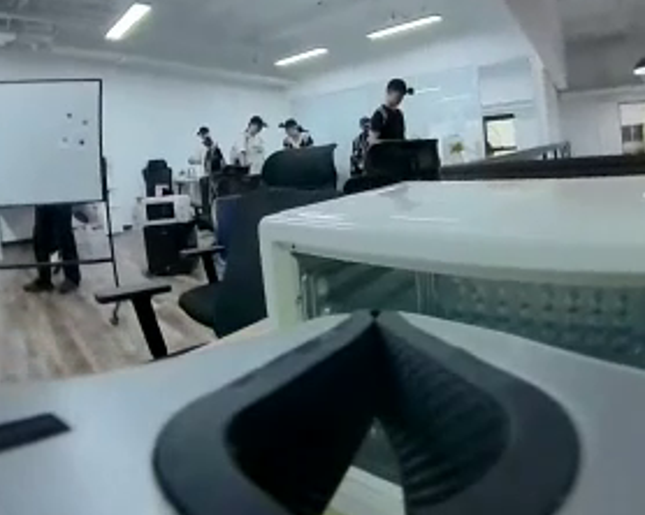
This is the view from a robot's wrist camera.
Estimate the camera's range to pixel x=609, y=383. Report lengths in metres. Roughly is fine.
Close to 0.06 metres.
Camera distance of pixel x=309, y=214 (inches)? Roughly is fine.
It's roughly 11 inches from the lens.
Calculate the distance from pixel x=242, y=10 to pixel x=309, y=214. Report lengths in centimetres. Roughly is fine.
Close to 570 centimetres.
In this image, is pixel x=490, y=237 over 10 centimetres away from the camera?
yep
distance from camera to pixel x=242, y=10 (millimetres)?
Roughly 4474 millimetres from the viewpoint.
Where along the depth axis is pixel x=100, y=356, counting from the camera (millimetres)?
It's about 2065 millimetres away.
